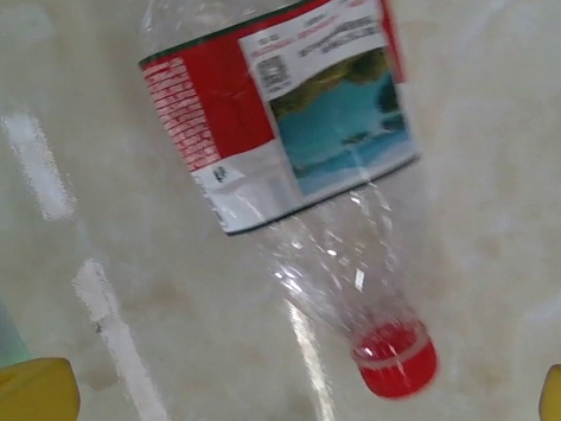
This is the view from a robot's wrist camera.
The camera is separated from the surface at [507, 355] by 22.5 cm.
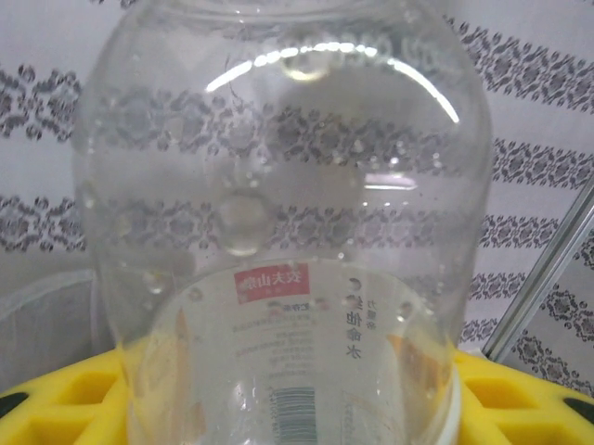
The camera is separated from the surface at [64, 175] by 39.0 cm.
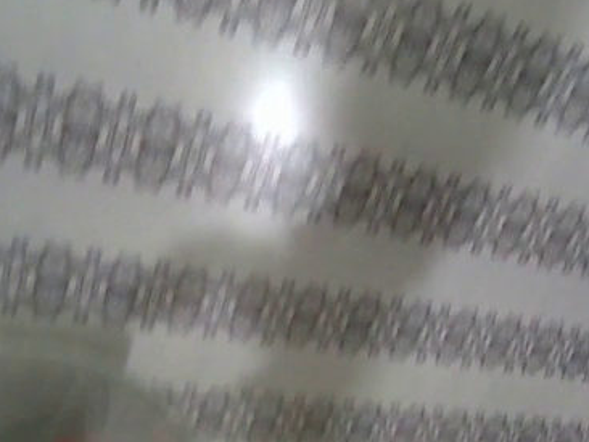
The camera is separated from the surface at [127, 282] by 54.1 cm.
